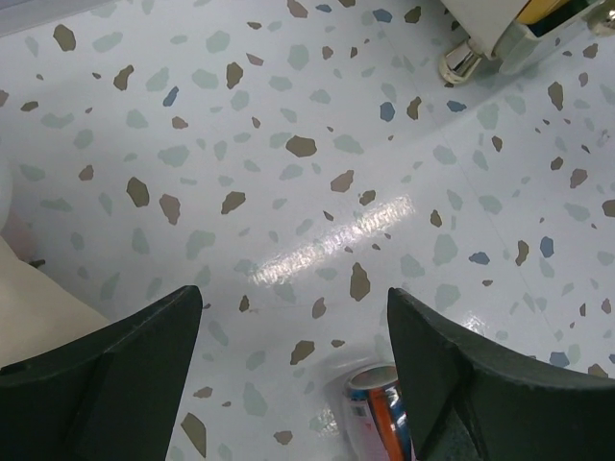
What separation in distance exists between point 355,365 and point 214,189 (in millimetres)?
148

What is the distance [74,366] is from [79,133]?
0.724 feet

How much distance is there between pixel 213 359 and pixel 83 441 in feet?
0.55

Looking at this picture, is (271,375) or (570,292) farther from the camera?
(570,292)

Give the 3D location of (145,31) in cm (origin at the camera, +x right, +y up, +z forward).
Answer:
(-11.8, 14.2, 26.0)

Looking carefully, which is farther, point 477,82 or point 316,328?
point 477,82

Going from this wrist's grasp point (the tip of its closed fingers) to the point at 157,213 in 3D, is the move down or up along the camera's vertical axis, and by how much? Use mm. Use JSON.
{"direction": "up", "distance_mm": 37}

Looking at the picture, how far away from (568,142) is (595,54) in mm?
90

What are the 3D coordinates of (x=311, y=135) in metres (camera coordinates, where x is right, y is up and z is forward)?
(-0.001, 0.069, 0.266)

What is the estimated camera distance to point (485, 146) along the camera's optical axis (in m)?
0.29

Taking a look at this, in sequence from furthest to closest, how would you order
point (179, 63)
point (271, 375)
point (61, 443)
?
point (179, 63)
point (271, 375)
point (61, 443)

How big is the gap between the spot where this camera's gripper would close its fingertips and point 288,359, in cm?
10.6

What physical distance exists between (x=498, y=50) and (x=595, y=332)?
21.4cm

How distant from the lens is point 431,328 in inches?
3.87

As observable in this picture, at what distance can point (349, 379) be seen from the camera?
225 mm

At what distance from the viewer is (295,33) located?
0.911 feet

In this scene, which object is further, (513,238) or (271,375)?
(513,238)

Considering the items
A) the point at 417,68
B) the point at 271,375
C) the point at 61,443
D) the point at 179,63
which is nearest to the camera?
the point at 61,443

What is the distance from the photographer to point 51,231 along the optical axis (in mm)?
230

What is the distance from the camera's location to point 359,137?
0.27m

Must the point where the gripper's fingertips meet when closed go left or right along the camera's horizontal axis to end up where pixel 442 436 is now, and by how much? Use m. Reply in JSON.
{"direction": "right", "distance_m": 0.039}

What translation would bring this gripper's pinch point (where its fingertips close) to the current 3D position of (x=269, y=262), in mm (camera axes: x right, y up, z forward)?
(-21, 5, 99)

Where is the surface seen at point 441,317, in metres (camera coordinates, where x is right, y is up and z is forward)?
(0.038, -0.025, 0.110)

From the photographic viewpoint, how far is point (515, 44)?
0.20 meters

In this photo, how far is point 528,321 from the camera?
26.7 cm

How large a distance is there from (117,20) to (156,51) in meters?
0.03

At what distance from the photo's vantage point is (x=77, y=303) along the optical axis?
129 mm
